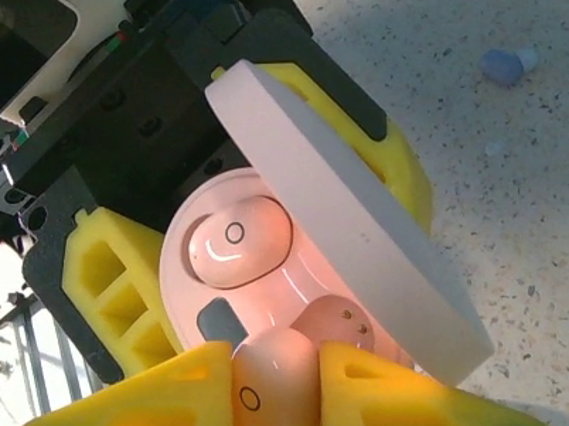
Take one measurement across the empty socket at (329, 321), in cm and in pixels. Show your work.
True size ≈ 1.3 cm
Edges: (295, 321), (370, 323)
Size in the image = √((370 − 295)² + (323 − 321)²) = 75 px
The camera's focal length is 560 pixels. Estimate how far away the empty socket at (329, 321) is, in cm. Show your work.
Depth = focal length × true size ÷ size in the image = 560 × 1.3 ÷ 75 = 9.7 cm
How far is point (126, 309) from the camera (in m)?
0.123
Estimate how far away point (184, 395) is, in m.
0.072
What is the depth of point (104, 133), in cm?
14.0
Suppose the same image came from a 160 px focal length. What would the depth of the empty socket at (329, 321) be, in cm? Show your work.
Depth = focal length × true size ÷ size in the image = 160 × 1.3 ÷ 75 = 2.8 cm
